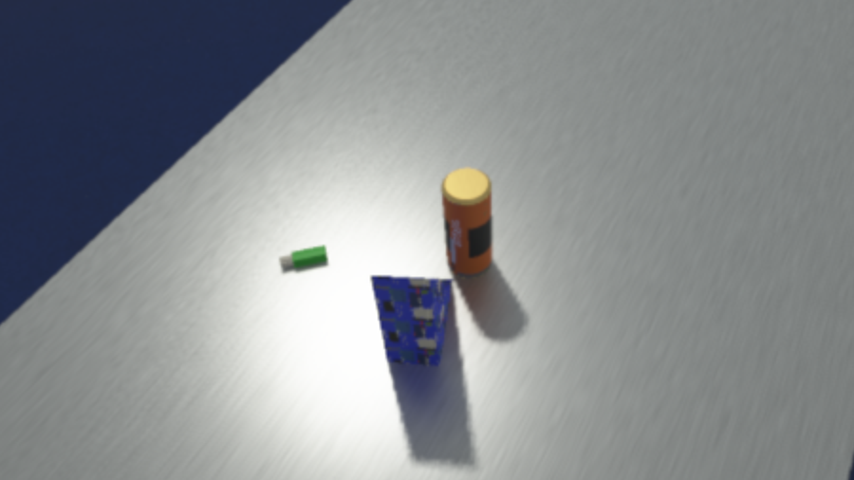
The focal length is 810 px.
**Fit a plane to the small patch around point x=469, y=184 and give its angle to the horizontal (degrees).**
0

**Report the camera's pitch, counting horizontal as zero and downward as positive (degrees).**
50

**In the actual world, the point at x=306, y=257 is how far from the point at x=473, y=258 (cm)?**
19.9

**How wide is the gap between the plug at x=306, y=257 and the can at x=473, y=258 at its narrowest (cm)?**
14.0

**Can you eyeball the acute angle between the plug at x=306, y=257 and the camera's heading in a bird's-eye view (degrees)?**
82

